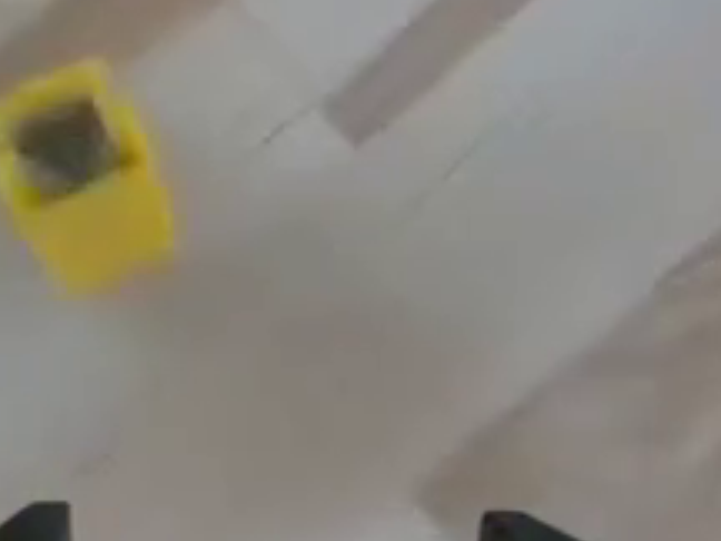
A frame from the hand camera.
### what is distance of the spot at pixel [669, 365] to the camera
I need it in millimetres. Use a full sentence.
The camera is separated from the spot at pixel [669, 365] by 168 mm.

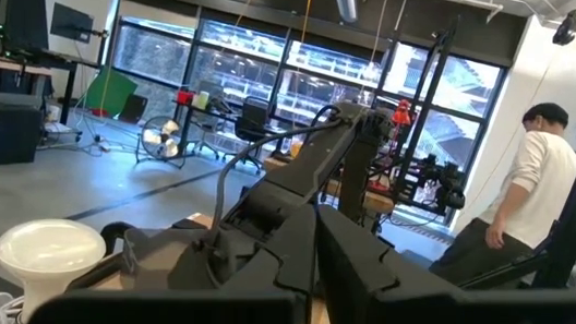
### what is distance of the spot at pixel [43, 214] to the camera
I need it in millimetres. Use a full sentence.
The camera is separated from the spot at pixel [43, 214] by 2380 mm.

